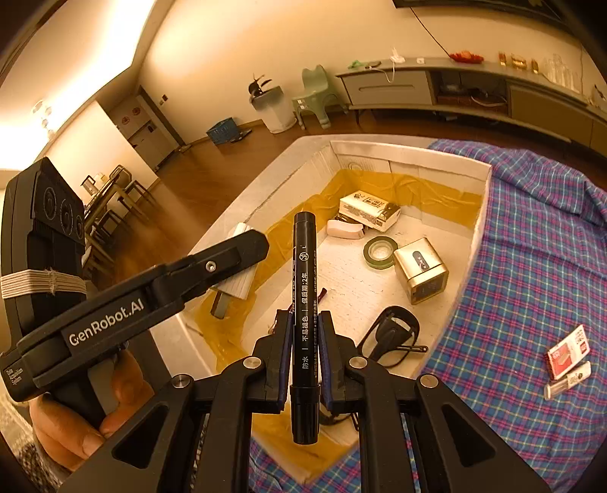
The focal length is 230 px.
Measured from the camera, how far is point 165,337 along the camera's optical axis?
15.52 inches

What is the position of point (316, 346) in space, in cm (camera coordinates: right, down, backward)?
(0.7, 4.5, -11.2)

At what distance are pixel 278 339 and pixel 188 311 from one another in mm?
195

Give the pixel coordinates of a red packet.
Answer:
(568, 351)

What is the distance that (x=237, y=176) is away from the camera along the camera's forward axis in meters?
1.87

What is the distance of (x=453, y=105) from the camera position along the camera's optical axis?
0.95m

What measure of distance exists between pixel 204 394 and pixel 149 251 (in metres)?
2.31

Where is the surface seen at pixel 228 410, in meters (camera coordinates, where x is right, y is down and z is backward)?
(-0.022, 0.045, -0.055)

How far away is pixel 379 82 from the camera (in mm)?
1110

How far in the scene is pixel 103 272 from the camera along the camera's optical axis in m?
2.06

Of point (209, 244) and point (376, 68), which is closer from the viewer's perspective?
point (209, 244)

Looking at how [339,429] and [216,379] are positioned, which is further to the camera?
[339,429]

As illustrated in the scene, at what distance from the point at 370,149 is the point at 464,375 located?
28.3 cm

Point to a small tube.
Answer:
[567, 381]

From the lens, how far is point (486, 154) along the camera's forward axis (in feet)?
0.91

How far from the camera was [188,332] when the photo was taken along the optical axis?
0.20 metres

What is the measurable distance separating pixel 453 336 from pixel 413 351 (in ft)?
0.17

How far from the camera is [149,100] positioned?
3346 mm

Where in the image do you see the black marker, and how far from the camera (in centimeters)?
(304,296), 12.2 centimeters

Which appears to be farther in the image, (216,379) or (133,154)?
(133,154)

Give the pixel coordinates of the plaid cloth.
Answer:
[531,273]
